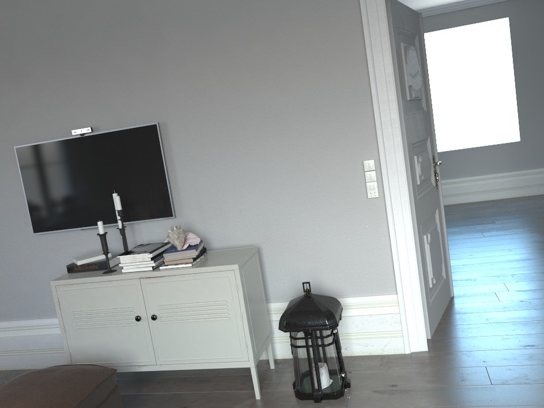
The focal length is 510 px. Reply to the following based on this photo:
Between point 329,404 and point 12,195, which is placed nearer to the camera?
point 329,404

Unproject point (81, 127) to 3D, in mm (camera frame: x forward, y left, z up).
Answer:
(3324, 1238, 497)

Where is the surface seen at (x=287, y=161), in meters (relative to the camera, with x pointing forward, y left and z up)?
(3.04, -0.09, 0.26)

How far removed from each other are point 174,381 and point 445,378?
5.19 ft

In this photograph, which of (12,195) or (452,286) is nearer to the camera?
(12,195)

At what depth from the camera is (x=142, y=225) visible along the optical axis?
3.34m

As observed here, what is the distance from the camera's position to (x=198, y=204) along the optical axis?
10.6 feet

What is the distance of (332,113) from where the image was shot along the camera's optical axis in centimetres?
293

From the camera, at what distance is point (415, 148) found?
3.21 meters

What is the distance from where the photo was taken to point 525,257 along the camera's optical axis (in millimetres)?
4427

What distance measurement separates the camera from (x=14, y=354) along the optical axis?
12.2 ft

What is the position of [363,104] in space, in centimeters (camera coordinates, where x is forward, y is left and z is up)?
(288, -52, 56)

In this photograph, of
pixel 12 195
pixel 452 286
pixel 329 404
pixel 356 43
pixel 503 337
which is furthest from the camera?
pixel 452 286

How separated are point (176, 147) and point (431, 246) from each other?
175 centimetres

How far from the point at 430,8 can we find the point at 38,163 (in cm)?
562

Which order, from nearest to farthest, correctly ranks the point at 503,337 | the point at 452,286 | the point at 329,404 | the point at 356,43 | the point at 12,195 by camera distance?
the point at 329,404
the point at 356,43
the point at 503,337
the point at 12,195
the point at 452,286

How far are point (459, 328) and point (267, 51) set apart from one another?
2.09 metres

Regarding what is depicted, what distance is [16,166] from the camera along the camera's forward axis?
11.5 feet

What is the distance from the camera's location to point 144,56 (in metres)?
3.14

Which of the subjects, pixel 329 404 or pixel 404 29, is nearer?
pixel 329 404

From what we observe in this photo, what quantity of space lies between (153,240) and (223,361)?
3.19 ft

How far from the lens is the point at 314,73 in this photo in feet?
9.57

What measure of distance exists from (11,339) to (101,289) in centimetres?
132
